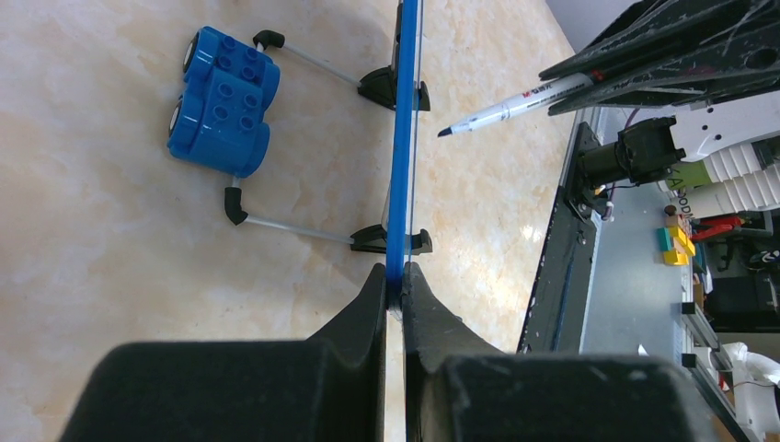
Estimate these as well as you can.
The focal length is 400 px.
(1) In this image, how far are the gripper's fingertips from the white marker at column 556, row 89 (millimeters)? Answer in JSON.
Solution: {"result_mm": 120}
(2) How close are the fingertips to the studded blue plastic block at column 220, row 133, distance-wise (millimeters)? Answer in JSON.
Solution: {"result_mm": 153}
